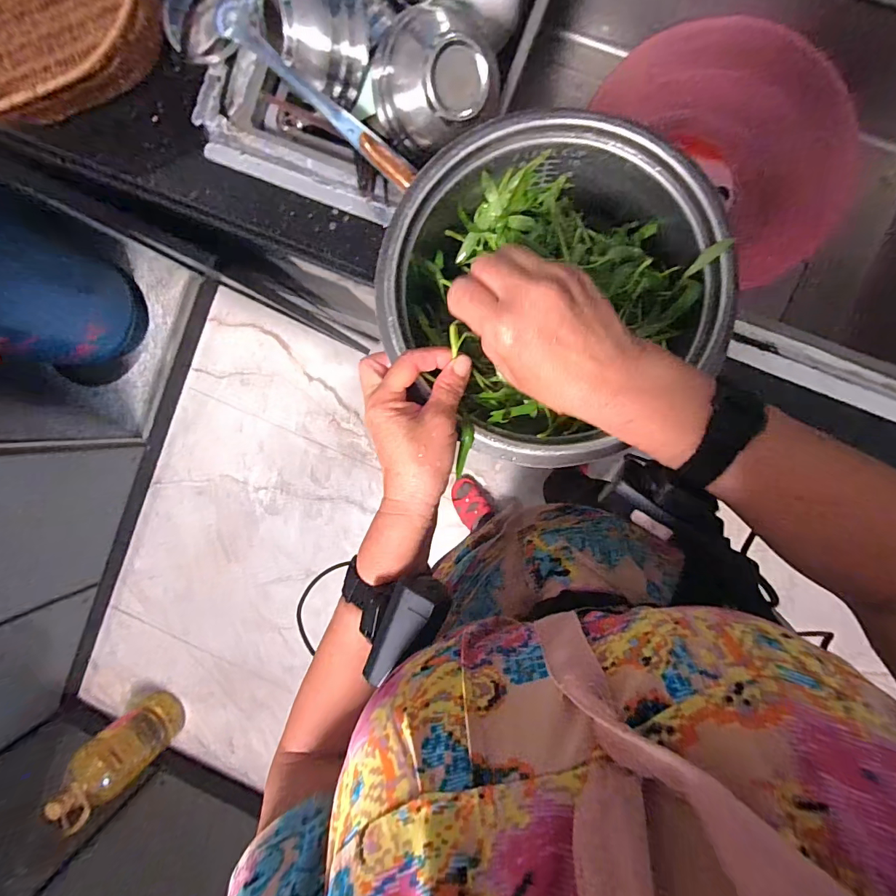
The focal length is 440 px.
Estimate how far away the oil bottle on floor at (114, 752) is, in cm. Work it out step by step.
Edge pixels: (49, 822), (175, 696)
Real size ≈ 47.3 cm
Size in the image = sqrt((175 - 49)^2 + (822 - 696)^2) = 178 px
Distance from the camera = focal length * real size / size in the image = 440 * 47.3 / 178 = 116.9 cm
